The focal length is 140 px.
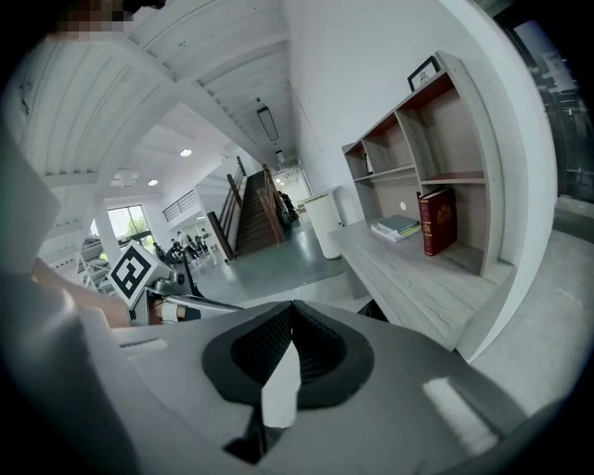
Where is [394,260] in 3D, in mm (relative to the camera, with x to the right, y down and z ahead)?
(417, 99, 514)

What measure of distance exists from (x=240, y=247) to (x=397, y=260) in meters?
3.569

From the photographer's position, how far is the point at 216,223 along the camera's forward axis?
10.310 feet

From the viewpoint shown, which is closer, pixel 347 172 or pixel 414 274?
pixel 414 274

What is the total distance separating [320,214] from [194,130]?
5322 mm

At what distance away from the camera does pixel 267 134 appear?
241.7 centimetres

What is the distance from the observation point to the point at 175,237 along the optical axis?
19.002ft

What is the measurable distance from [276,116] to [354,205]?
2.483 metres

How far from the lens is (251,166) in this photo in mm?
5738

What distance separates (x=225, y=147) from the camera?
4813 millimetres

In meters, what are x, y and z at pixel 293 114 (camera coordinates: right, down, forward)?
(-0.041, -2.531, 2.360)

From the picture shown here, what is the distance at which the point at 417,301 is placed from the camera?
305mm

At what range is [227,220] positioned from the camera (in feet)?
12.163

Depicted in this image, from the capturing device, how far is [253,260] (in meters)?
2.740

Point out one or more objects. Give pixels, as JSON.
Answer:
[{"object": "red book", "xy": [436, 220]}]

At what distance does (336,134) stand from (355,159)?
48.5cm

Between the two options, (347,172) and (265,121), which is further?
(265,121)

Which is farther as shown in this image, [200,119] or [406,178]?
[200,119]
